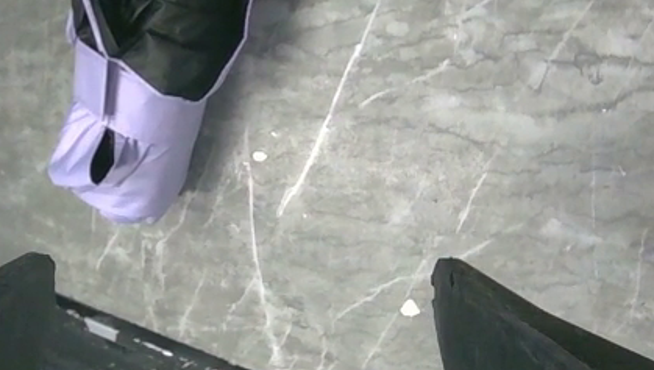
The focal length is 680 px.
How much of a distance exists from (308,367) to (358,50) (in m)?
0.177

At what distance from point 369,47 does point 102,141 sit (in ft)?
0.438

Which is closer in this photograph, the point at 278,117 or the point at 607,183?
the point at 607,183

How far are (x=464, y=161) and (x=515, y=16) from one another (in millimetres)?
64

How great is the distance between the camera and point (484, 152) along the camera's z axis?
29.6 cm

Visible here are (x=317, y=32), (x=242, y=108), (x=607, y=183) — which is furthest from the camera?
(x=242, y=108)

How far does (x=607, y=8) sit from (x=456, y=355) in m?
0.179

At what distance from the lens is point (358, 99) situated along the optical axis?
0.314 m

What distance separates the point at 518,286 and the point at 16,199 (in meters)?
0.335

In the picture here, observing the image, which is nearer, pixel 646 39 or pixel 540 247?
pixel 646 39

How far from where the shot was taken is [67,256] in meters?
0.444

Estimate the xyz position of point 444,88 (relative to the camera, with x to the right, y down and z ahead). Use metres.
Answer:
(0.049, -0.041, 0.294)

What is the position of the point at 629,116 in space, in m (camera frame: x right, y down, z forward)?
(0.114, -0.026, 0.266)

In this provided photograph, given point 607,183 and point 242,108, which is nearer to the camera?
point 607,183

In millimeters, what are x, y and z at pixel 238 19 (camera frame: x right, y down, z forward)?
(-39, -73, 294)

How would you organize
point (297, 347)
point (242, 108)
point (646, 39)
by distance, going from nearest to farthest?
point (646, 39) < point (242, 108) < point (297, 347)

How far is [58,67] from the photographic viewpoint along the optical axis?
395 millimetres

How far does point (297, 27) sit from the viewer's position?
31.7 cm

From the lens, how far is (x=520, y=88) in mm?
281

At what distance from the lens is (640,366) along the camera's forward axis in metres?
0.090

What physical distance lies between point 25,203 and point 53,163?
0.419 ft

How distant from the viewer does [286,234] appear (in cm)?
35.6

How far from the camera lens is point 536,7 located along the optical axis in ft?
0.882
